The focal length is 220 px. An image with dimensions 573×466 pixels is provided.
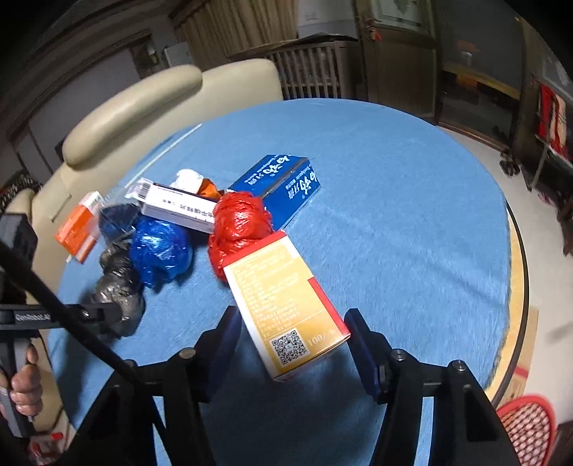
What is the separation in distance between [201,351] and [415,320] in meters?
0.152

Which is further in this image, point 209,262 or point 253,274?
point 209,262

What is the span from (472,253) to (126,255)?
1.203 ft

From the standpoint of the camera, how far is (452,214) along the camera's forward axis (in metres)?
0.201

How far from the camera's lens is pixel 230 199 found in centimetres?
18.4

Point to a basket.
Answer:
(526, 419)

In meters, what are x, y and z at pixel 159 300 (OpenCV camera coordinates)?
(-0.142, 0.053, 0.207)

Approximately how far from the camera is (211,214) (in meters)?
0.205

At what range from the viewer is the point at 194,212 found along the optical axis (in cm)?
19.5

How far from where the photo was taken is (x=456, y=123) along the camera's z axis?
155.8 centimetres

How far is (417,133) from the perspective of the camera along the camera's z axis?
33.1 centimetres

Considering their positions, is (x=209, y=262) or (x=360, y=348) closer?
(x=360, y=348)

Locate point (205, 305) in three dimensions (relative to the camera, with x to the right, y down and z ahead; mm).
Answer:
(-80, 51, 194)

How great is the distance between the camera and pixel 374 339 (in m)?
0.088

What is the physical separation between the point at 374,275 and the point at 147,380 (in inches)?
6.94

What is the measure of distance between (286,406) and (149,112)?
0.773 meters

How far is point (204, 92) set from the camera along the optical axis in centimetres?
57.6

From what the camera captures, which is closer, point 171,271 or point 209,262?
point 171,271
